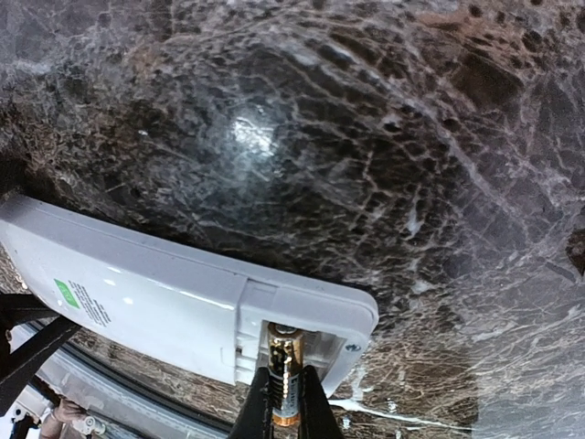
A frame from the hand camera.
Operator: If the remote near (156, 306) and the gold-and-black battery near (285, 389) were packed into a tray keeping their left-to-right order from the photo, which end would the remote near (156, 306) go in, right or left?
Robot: Left.
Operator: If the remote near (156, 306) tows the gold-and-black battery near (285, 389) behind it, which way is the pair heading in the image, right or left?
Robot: Left.
